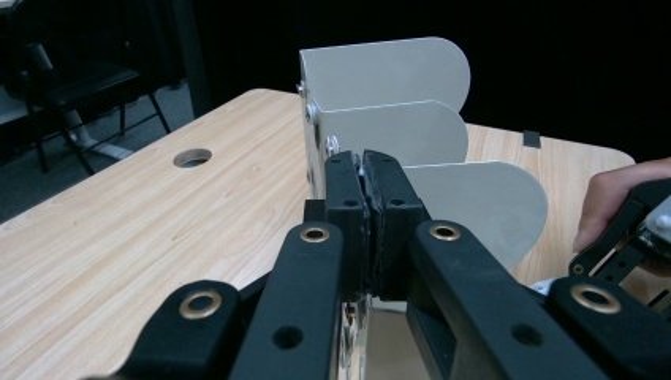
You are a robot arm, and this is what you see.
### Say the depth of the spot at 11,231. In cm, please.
34.7 centimeters

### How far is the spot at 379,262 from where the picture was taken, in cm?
8.7 centimeters

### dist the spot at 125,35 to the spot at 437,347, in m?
1.862 meters

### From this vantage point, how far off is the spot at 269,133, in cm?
50.7 centimeters

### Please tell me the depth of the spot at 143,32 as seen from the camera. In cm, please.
213.2 centimeters

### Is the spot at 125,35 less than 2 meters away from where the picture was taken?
yes

